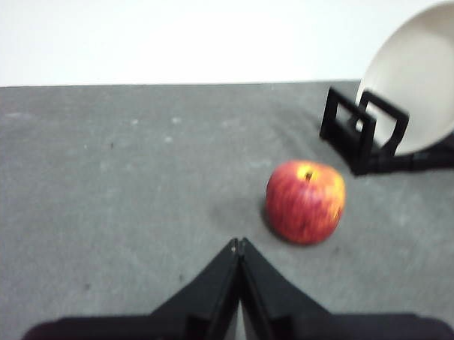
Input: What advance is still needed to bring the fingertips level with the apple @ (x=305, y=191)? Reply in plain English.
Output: Approximately 169 millimeters.
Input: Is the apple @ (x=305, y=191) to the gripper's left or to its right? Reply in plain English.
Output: Going by the photo, right.
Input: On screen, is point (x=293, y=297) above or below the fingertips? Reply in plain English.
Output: In the camera image, point (x=293, y=297) is below the fingertips.
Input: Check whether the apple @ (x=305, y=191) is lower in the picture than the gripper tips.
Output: No.
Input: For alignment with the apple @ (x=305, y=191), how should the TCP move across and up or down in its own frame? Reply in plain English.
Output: It's 57 millimeters to the right and 41 millimeters down in the gripper's frame.
